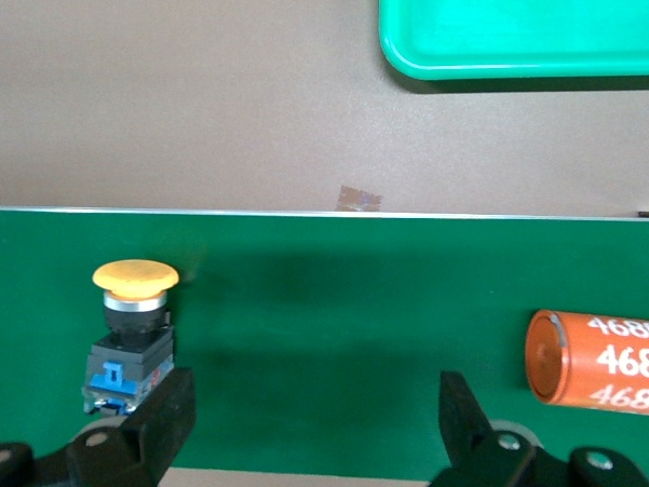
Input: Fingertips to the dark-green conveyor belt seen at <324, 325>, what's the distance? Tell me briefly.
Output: Close to 6 cm.
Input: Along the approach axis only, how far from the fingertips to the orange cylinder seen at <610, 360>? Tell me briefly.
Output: 2 cm more.
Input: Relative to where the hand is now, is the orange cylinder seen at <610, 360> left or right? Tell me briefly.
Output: Hmm, right.
